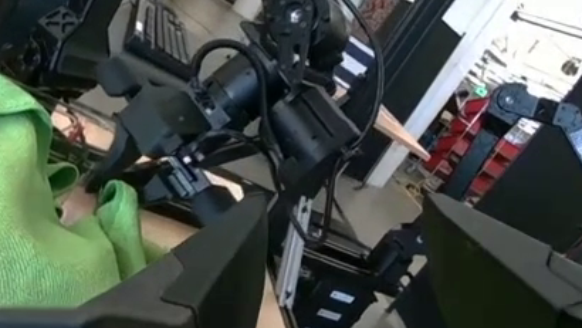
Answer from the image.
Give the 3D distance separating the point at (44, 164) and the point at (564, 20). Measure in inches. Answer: 187.5 in
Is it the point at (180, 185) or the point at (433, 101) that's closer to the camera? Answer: the point at (180, 185)
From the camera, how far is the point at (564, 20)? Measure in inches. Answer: 160.0 in
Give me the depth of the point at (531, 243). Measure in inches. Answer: 3.1 in
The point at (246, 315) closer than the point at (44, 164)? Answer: yes
